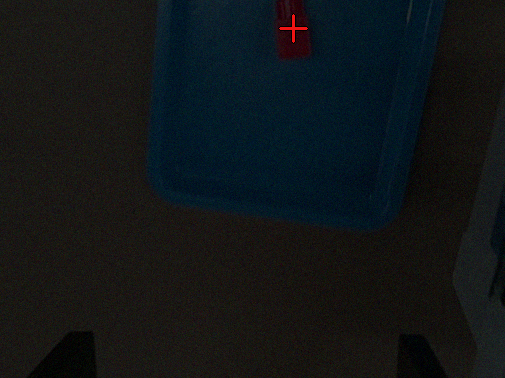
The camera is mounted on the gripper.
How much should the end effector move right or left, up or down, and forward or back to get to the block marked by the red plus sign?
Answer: 2.4 centimeters right, 16.7 centimeters up, 33.4 centimeters forward
